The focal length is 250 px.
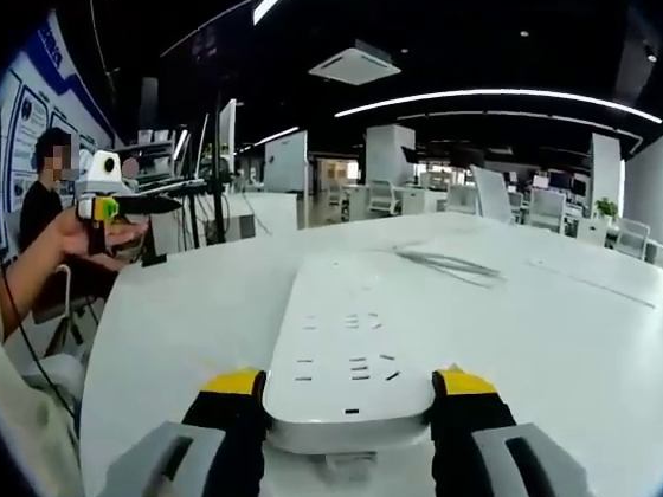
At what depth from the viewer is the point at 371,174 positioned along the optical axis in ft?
18.66

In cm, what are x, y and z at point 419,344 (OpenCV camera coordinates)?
(6.6, 7.3, 16.9)

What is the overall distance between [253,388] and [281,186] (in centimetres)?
273.1

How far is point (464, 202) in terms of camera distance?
3185 millimetres

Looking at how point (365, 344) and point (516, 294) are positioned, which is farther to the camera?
point (516, 294)

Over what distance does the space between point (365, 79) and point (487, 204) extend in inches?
119.20

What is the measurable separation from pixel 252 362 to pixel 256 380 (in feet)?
0.23

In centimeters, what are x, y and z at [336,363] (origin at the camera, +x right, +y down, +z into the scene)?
(0.2, 5.1, 10.2)

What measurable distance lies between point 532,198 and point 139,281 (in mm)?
3306

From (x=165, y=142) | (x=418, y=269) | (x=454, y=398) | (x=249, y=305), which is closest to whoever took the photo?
(x=454, y=398)

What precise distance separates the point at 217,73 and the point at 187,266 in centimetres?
78.0

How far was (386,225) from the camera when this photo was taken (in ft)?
2.10

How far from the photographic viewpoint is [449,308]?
0.22 m

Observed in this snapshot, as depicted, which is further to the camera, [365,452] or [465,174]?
[465,174]

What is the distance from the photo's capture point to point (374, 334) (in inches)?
4.98

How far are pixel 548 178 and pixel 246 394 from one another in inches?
262.01

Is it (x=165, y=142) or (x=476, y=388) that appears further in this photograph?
(x=165, y=142)

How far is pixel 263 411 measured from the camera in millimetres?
77

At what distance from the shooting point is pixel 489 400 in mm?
64

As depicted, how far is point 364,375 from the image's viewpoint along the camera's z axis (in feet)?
0.31

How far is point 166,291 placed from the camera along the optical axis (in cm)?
25.3

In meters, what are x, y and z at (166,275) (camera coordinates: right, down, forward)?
(-0.243, 0.035, 0.306)

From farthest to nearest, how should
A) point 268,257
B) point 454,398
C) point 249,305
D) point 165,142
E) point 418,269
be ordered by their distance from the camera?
point 165,142, point 268,257, point 418,269, point 249,305, point 454,398
